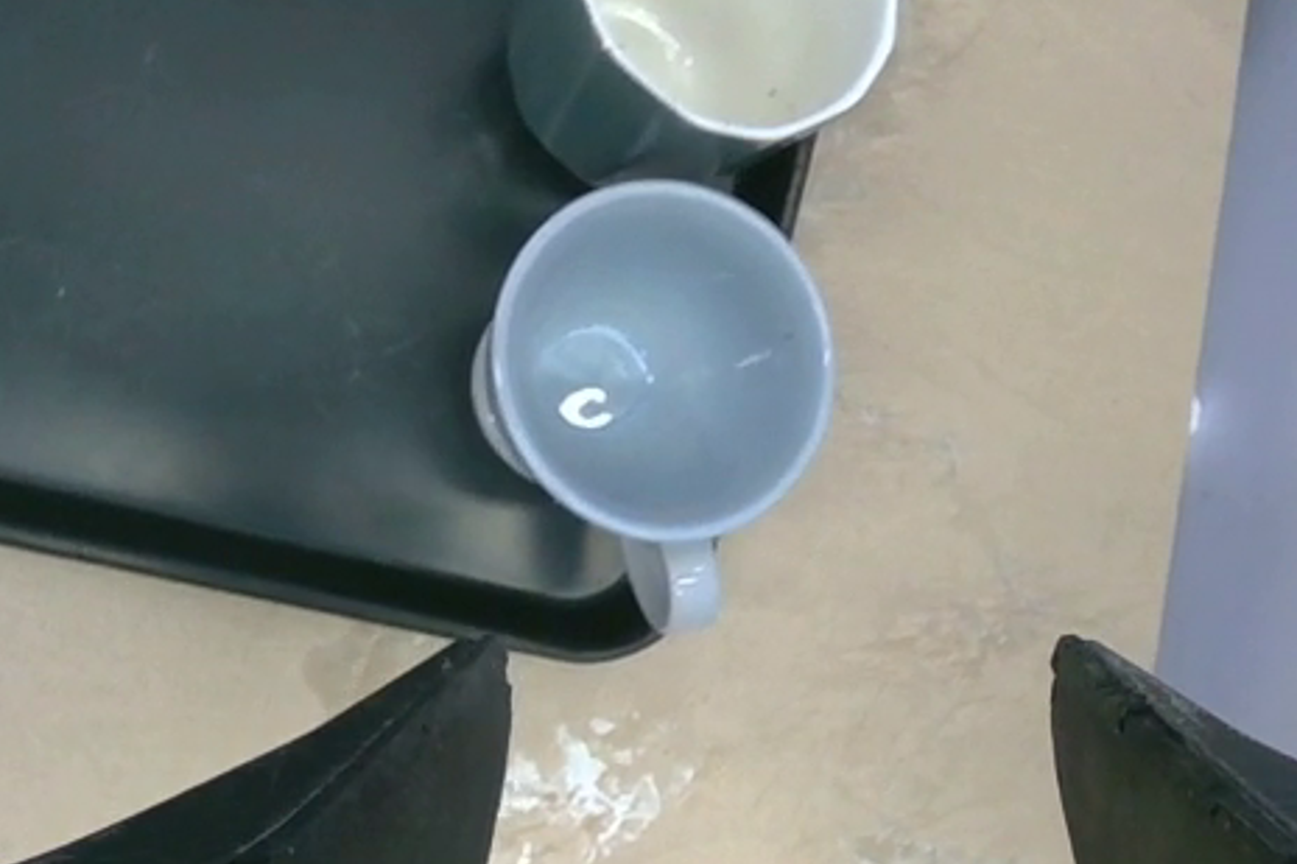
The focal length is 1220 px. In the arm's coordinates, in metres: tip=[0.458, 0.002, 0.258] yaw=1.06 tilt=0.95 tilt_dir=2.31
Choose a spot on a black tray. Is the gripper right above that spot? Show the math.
Black tray: at (71, 180)
Where the gripper would land: (458, 656)
Error right in the picture ≈ -0.106 m
Error up in the picture ≈ 0.128 m
Picture right, in the arm's axes = (cos(yaw), sin(yaw)) = (cos(1.06), sin(1.06)) = (0.489, 0.872)
Picture up, in the arm's axes = (-sin(yaw), cos(yaw)) = (-0.872, 0.489)
Move = error right * picture right + error up * picture up = -0.106 * (0.489, 0.872) + 0.128 * (-0.872, 0.489) = (-0.163, -0.030) m
Target = tip + move = (0.458, 0.002) + (-0.163, -0.030) = (0.295, -0.028) m
Distance to move = sqrt((-0.163)^2 + (-0.030)^2) = 0.166 m
Lined up (within 0.02 m)? 0.166 >= 0.02, so no
